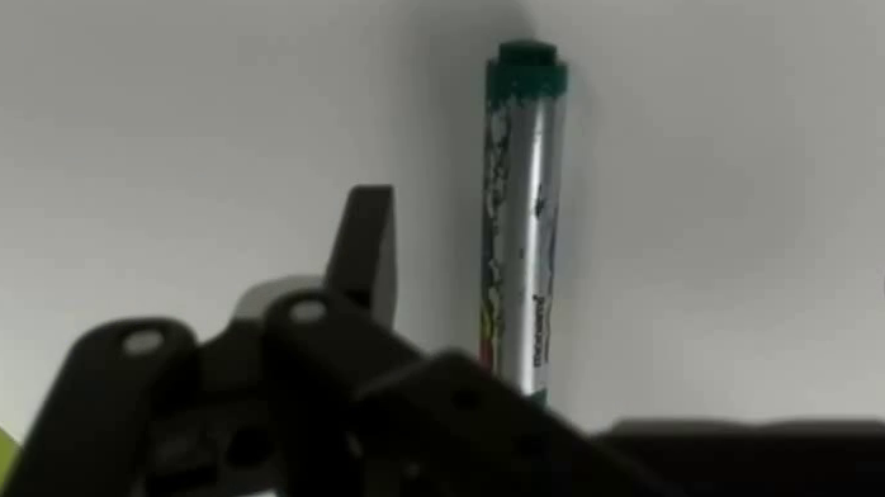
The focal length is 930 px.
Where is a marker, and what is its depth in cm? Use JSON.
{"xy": [528, 219], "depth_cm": 22.3}
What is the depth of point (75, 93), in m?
0.244
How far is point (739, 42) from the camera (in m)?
0.231
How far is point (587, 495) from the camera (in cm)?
7.7
